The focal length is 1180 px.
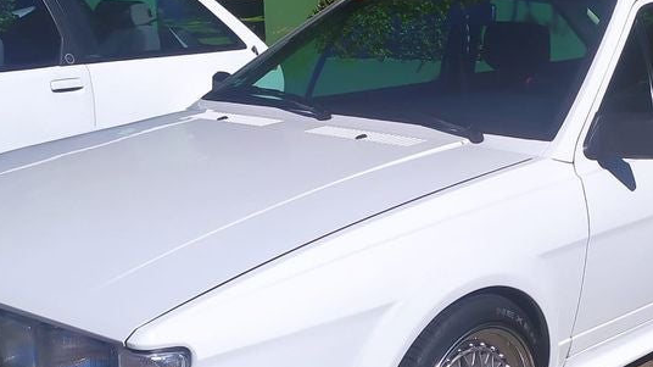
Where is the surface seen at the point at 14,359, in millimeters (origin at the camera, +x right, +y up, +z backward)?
(-739, -421, -2914)

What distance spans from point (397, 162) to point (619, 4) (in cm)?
107

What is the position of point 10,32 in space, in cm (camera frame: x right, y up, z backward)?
(-153, 73, -609)

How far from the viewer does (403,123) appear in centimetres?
397

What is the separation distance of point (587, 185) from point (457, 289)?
72cm

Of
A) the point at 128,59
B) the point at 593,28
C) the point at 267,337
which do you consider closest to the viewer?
the point at 267,337

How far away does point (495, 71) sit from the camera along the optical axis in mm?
4124

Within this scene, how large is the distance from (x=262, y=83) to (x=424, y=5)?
697 millimetres

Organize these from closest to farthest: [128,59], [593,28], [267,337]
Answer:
[267,337] → [593,28] → [128,59]

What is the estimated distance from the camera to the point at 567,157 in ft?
11.8

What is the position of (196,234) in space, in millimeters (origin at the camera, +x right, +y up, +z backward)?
(-328, -132, -3091)

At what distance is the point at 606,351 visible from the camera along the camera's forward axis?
3.82 meters

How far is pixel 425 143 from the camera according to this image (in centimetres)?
378

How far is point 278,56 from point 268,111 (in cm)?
49

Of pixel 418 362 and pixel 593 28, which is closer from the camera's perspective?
pixel 418 362

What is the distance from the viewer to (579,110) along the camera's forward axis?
371cm

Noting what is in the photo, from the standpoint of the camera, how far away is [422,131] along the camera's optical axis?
390 centimetres

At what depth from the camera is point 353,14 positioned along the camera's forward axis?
478 centimetres

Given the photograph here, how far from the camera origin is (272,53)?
4852mm

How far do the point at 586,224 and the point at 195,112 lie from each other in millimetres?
1680

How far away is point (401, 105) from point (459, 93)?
0.68 feet

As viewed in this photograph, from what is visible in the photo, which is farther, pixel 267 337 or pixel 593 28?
pixel 593 28

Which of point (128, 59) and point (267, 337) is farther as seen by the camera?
point (128, 59)
